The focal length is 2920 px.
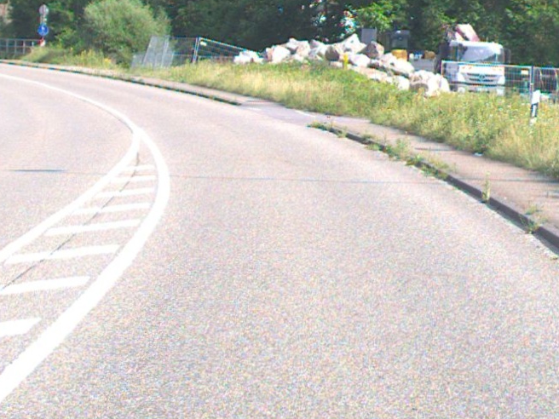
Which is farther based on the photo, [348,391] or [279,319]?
[279,319]

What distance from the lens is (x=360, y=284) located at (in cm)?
2087

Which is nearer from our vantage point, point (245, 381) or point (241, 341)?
point (245, 381)

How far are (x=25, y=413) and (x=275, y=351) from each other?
10.5 ft

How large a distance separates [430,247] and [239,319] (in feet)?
24.1

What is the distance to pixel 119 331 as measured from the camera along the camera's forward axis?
17.3 metres

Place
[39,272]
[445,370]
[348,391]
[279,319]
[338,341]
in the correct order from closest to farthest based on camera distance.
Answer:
[348,391] → [445,370] → [338,341] → [279,319] → [39,272]

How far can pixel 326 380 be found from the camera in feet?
47.7

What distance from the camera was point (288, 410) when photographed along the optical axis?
43.4 ft

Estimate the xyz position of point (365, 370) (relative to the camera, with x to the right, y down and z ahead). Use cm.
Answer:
(44, 82, 1507)

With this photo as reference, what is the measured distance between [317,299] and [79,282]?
2.26 meters

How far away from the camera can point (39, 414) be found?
42.8ft

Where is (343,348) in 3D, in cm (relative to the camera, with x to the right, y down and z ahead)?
(36, 77, 1618)

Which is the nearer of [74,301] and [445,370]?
[445,370]

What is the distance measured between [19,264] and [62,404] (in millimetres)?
9787

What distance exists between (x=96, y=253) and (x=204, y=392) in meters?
10.5

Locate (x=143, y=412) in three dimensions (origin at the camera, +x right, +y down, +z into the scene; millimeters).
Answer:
(-606, 901, 13128)

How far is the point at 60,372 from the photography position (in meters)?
14.9

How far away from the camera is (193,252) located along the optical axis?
24535mm

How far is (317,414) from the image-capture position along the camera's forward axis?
43.4 ft

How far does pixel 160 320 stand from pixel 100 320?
0.40 metres

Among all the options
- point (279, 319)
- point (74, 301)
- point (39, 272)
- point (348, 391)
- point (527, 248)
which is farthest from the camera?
point (527, 248)

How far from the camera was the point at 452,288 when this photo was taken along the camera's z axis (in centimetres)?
2055
